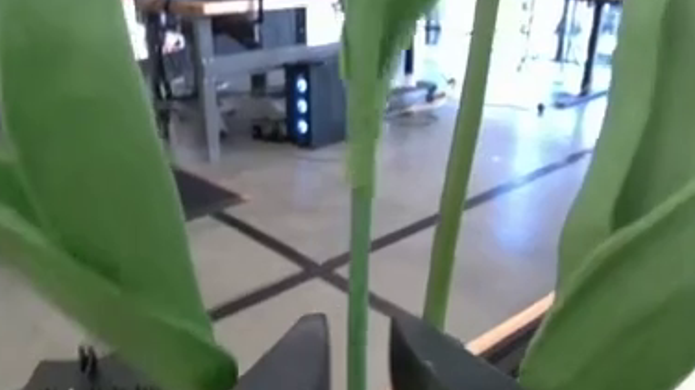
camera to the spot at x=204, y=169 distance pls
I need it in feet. 10.7
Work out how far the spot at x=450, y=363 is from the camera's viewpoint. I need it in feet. 0.3
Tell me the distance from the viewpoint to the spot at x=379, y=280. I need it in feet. 7.1
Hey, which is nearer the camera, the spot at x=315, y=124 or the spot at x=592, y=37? spot at x=315, y=124
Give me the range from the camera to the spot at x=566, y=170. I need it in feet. 10.6
